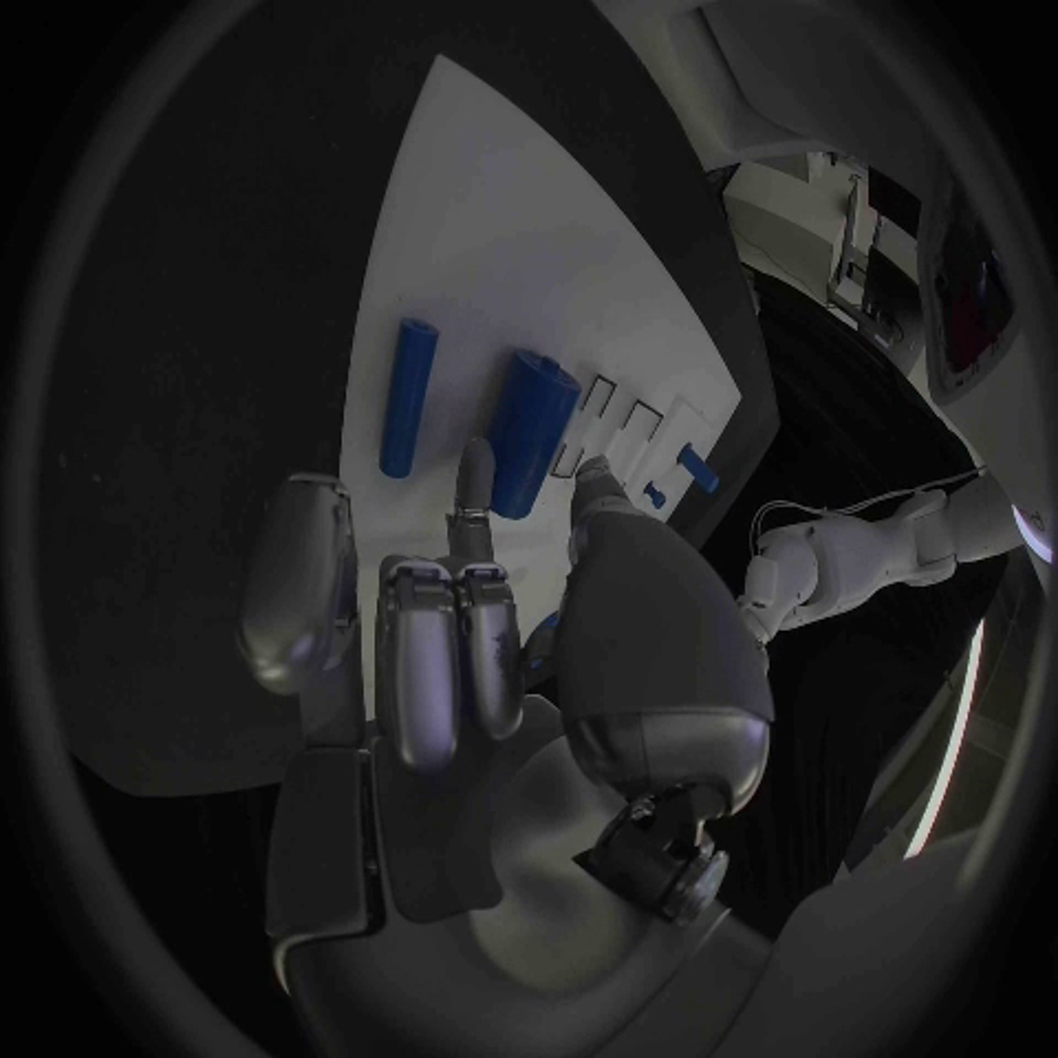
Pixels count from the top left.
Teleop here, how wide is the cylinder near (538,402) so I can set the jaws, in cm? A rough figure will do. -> 3 centimeters.
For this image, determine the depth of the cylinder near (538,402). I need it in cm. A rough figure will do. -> 12 centimeters.
